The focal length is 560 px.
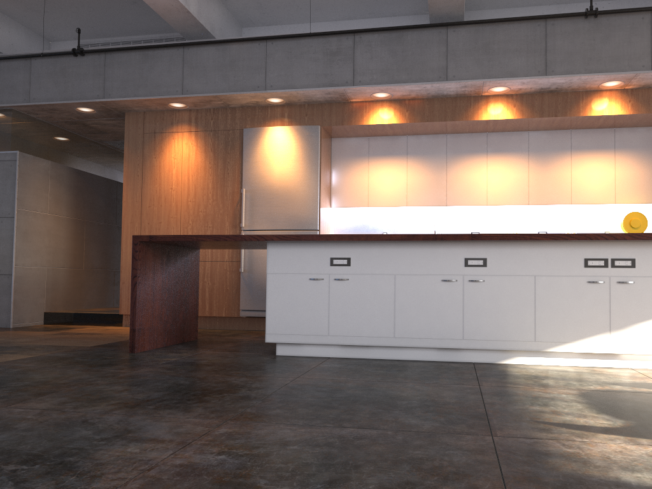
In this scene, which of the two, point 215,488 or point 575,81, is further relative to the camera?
point 575,81

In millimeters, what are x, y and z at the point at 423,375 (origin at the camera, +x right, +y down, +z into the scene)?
(474, 765, 3619)

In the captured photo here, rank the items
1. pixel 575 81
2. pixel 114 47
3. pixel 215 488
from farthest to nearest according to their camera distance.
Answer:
pixel 114 47, pixel 575 81, pixel 215 488

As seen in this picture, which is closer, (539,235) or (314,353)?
(539,235)

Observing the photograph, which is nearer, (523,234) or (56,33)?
(523,234)

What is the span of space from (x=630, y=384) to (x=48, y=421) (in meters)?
3.12

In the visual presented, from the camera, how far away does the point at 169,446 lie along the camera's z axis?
6.67 feet

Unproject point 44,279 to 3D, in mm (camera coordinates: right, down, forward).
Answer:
(-3963, 298, 7309)

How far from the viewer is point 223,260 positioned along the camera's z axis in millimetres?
6835

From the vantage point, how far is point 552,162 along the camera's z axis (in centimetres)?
673

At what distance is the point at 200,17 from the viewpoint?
6291mm

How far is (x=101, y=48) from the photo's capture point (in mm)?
6713

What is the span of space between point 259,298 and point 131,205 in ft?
6.79

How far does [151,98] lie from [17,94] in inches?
70.5

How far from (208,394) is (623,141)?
5.74 metres

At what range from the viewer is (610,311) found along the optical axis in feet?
13.3

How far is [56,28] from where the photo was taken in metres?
7.60

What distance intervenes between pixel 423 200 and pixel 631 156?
2.45m

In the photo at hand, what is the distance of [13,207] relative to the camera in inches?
269

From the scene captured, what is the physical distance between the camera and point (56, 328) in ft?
22.3

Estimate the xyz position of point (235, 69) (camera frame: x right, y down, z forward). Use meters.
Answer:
(-1.30, -2.12, 6.40)

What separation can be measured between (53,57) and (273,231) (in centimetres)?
342

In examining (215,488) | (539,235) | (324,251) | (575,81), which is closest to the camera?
(215,488)
